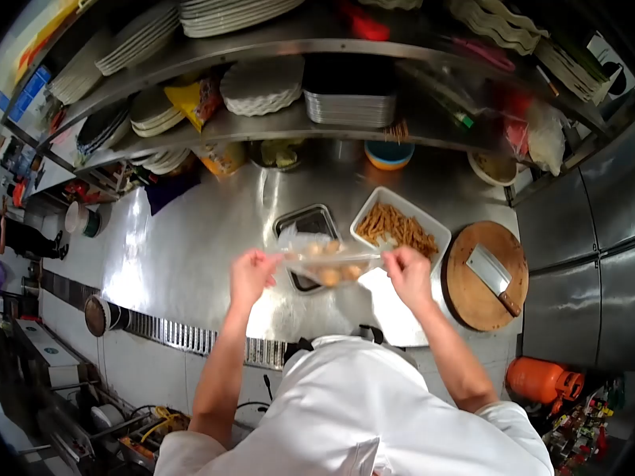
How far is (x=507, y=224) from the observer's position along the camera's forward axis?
71.8 cm

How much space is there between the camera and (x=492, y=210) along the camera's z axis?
29.79 inches

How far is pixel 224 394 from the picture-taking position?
349 mm

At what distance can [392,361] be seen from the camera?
0.406m

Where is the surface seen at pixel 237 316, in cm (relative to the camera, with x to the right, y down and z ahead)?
(-14.2, 13.9, 40.5)

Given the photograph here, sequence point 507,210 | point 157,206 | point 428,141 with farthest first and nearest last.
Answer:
point 157,206, point 507,210, point 428,141

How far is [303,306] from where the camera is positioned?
71.9 cm

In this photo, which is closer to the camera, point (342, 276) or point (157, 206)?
point (342, 276)

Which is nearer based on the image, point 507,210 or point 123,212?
point 507,210

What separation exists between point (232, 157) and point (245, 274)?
1.763 feet

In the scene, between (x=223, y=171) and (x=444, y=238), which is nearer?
(x=444, y=238)

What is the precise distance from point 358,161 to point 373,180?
8.7 centimetres

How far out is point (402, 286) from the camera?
42.2 cm

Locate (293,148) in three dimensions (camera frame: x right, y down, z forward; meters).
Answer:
(-0.087, -0.329, 0.860)

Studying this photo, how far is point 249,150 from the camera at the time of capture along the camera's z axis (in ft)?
2.710

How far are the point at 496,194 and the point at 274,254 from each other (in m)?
0.874

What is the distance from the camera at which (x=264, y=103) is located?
0.476m

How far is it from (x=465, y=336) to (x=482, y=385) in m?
0.401

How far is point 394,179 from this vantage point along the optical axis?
842 millimetres

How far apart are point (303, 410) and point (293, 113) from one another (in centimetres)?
57.6

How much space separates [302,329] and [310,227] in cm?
31.6

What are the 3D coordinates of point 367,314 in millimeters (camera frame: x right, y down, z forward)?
(152, 231, 710)

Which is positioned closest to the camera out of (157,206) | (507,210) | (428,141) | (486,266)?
(428,141)
